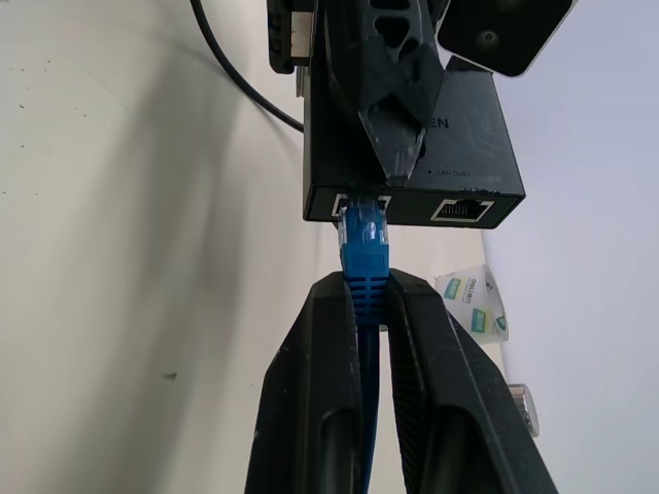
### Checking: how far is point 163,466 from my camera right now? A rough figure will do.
6 in.

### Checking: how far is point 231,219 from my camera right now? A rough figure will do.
9 in.

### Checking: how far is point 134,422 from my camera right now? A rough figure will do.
6 in.

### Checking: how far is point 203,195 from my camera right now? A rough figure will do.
8 in.

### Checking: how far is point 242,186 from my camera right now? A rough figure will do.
9 in.

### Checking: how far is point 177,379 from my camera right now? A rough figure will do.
6 in.

